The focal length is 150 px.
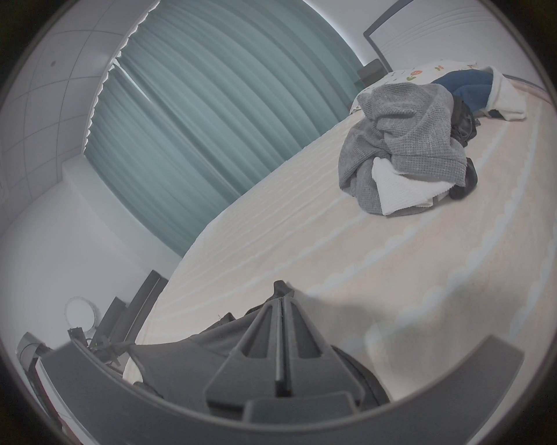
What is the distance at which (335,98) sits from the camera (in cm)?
100.6

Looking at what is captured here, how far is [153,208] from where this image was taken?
1.698 meters

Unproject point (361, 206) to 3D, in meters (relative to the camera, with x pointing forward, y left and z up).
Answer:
(0.213, -0.129, 0.025)

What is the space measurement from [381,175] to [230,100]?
1411 millimetres

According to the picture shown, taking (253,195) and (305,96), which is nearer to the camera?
(253,195)

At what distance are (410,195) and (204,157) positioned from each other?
1607 millimetres

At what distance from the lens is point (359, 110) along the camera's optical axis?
2.307 feet

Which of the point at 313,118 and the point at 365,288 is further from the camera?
the point at 313,118

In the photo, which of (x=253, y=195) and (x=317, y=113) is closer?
(x=253, y=195)

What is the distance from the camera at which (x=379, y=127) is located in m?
0.167

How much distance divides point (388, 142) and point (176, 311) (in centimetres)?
69.8

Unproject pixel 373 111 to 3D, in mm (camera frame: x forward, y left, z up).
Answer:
(166, -141, 164)

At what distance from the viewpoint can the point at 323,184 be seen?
0.374 m

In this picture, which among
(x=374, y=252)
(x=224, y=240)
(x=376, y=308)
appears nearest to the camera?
(x=376, y=308)

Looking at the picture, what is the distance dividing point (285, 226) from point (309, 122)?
1187mm

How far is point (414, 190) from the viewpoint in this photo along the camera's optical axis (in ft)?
0.435

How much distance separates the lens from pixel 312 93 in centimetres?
99.1

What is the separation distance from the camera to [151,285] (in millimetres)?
1639

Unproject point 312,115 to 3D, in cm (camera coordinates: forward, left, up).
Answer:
(109.0, -28.8, 91.2)

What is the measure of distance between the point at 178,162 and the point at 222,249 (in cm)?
140.4

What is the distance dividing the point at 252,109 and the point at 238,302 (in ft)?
4.554

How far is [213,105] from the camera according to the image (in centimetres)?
105.2

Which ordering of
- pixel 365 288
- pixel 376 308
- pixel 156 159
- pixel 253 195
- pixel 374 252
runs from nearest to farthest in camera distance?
pixel 376 308, pixel 365 288, pixel 374 252, pixel 253 195, pixel 156 159
